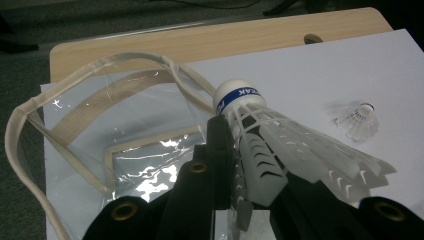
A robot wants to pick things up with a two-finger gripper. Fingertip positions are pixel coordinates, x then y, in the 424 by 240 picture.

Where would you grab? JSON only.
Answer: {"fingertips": [[351, 100], [375, 126]]}

